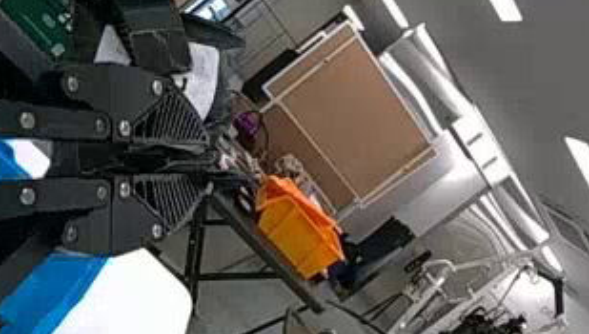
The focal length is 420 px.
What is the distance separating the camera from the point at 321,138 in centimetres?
364.1

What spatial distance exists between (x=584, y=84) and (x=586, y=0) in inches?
28.78

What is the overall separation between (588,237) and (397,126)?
2.586 m

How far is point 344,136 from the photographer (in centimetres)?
365.4

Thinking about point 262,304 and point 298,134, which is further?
point 298,134

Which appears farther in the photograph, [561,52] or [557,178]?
[557,178]

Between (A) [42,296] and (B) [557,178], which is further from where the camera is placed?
(B) [557,178]

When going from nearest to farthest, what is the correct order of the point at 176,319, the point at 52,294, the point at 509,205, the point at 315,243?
the point at 52,294
the point at 176,319
the point at 315,243
the point at 509,205

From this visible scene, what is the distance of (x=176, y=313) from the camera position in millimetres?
705

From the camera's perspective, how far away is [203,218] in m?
1.651

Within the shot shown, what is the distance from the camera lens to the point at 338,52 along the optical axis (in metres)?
3.427

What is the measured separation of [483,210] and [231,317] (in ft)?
11.904

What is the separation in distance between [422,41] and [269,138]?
2.069 meters

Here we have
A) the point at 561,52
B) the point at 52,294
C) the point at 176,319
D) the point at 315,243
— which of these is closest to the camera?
the point at 52,294

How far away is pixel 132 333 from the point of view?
23.56 inches

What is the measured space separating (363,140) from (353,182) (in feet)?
1.326

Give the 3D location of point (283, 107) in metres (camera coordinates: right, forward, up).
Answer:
(-0.087, 3.525, 0.503)

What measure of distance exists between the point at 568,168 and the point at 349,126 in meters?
2.179

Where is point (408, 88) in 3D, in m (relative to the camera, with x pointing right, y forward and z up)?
(1.262, 4.429, 0.861)

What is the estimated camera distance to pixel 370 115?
3614mm

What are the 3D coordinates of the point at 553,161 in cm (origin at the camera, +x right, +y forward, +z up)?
(259.2, 388.2, 5.6)

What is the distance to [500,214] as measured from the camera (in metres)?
4.924

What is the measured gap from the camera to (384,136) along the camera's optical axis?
3.687 meters
